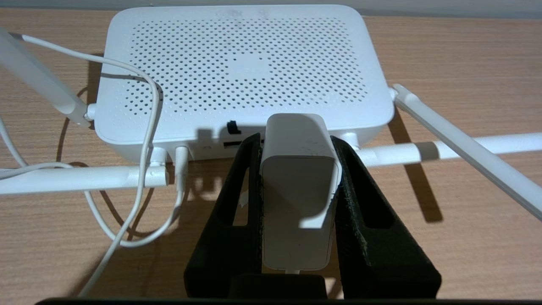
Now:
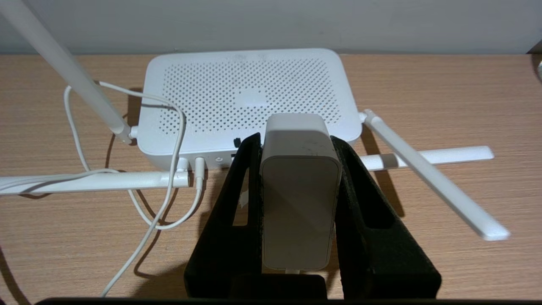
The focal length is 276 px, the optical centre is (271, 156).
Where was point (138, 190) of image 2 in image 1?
[100, 190]
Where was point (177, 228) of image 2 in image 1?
[153, 241]
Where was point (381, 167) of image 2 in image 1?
[416, 158]
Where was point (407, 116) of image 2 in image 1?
[439, 94]
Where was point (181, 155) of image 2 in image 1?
[156, 143]
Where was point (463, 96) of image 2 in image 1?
[504, 70]
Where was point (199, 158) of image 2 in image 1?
[180, 147]
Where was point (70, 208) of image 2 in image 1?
[6, 214]
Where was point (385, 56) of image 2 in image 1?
[409, 20]
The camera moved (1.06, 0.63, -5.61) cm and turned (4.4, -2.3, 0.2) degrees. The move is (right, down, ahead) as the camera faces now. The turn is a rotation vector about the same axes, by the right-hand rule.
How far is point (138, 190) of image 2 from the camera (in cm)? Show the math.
In image 1: (100, 190)
Lens distortion: small
Without the rotation = (100, 190) rotated by (-4.4, 2.3, -0.2) degrees = (113, 211)
Shift in x = 113 - 138 = -25 px
Pixels from centre = 113 - 271 = -158 px
Depth = (focal length * move right - pixels from centre * move ahead) / shift = (276 * 1.06 - (-158) * (-5.61)) / (-25) = (292.56 - 886.38) / (-25) = -593.82 / (-25) = 23.8 cm
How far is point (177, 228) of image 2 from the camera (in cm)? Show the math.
In image 1: (153, 241)
Lens distortion: small
Without the rotation = (153, 241) rotated by (-4.4, 2.3, -0.2) degrees = (163, 264)
Shift in y = 264 - 228 = 36 px
Pixels from centre = 264 - 156 = 108 px
Depth = (focal length * move down - pixels from centre * move ahead) / shift = (276 * 0.63 - 108 * (-5.61)) / 36 = (173.88 - (-605.88)) / 36 = 779.76 / 36 = 21.7 cm
